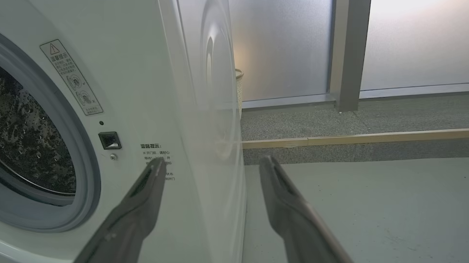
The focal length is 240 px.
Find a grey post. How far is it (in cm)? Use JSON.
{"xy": [347, 29], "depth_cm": 94.0}
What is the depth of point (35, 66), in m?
0.254
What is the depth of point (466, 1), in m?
0.898
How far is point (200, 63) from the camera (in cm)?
29.2
